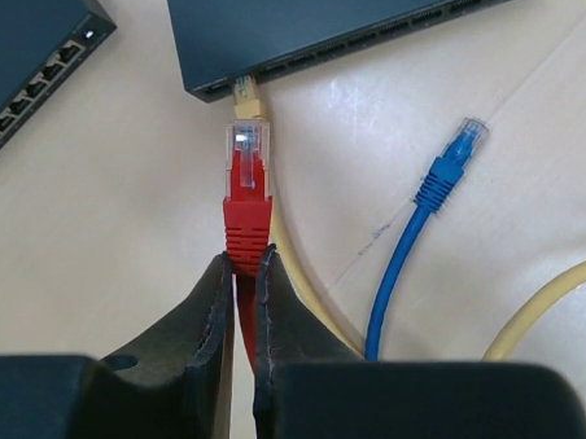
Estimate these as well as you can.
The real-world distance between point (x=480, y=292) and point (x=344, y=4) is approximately 14 cm.
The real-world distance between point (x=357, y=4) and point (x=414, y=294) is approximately 13 cm.
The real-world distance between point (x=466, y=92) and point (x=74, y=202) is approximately 21 cm.
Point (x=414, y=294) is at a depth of 23 cm.
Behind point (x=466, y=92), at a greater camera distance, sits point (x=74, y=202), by 6 cm.
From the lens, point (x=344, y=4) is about 22 cm away.
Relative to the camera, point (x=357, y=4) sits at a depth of 22 cm.
